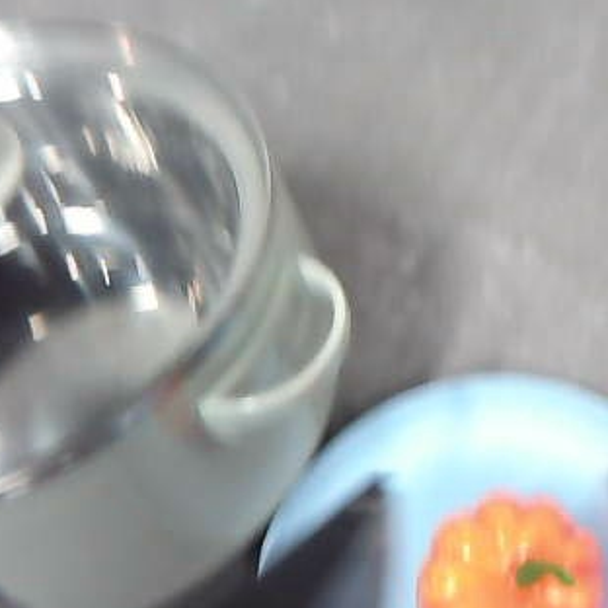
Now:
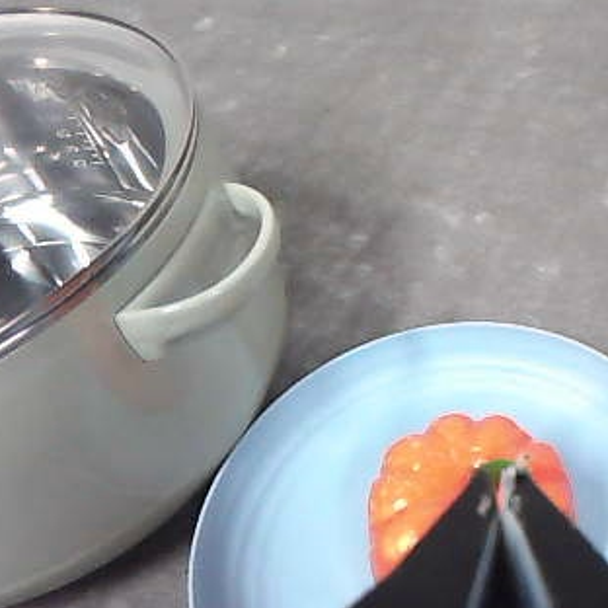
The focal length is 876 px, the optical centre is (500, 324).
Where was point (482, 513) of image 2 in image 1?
on the gripper
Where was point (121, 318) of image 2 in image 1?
[206, 413]
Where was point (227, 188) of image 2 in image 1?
[300, 264]
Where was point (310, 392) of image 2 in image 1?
[362, 437]
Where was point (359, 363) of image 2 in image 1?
[409, 410]
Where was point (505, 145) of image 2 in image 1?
[556, 167]
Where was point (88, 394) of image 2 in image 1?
[169, 476]
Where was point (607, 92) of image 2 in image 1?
out of view
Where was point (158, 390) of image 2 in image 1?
[230, 463]
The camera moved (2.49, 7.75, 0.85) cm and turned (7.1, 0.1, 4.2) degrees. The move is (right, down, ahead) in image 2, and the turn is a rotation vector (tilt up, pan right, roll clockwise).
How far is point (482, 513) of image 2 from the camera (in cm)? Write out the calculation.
Same point in image 1: it moves with the camera, so can't triangulate
Depth ≈ 11.0 cm
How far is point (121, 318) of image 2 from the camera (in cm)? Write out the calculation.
Same point in image 1: (206, 413)
Lens distortion: small
Without the rotation = (206, 413) rotated by (-7.1, -0.1, -4.2) degrees = (209, 547)
Shift in y = 547 - 318 = 229 px
Pixels from centre = 547 - 324 = 223 px
Depth = (focal length · move down - pixels from centre · move ahead) / shift = (876 · 7.75 - 223 · 0.85) / 229 = (6789 - 189.55) / 229 = 6599.45 / 229 = 28.8 cm
